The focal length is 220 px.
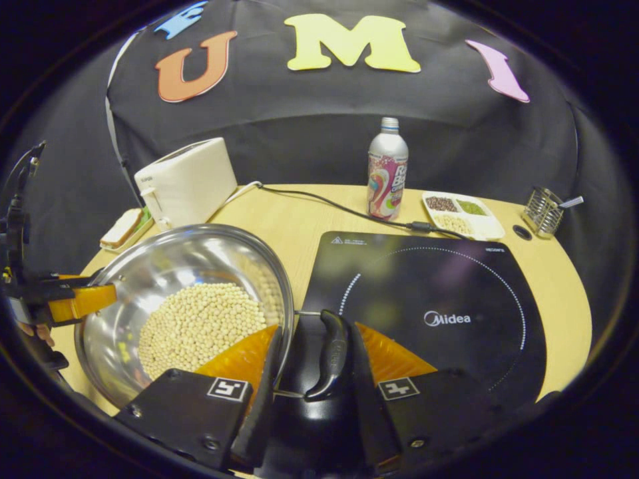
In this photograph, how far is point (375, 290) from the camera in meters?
0.199

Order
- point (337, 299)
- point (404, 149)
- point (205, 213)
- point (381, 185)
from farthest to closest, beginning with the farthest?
point (205, 213), point (381, 185), point (404, 149), point (337, 299)

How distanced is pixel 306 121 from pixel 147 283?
1.846 ft

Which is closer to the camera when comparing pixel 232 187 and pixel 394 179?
pixel 394 179

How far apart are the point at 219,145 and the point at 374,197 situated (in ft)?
1.207

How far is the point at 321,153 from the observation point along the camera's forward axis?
565mm

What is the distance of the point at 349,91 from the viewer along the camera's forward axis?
17.10 inches

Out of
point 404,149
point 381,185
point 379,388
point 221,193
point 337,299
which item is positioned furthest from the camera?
point 221,193

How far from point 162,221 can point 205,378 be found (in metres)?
0.399

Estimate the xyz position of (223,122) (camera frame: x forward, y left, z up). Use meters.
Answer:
(0.491, 0.276, 0.390)

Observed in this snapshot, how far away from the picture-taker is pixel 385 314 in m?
0.176

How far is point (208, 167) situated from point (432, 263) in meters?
0.448

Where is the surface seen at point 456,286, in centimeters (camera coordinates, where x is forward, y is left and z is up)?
(18.9, -14.6, -5.5)

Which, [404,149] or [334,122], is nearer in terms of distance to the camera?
[404,149]

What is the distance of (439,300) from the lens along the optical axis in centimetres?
18.0

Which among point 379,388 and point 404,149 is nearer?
point 379,388

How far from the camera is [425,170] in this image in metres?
0.539

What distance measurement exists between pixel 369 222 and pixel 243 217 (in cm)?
25.1

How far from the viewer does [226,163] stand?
1.491 feet

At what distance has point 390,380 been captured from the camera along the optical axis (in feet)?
0.213

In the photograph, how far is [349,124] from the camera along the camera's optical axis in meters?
0.498

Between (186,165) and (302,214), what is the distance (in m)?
0.249

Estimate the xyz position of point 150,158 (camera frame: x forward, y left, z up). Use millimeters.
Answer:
(489, 550, 309)
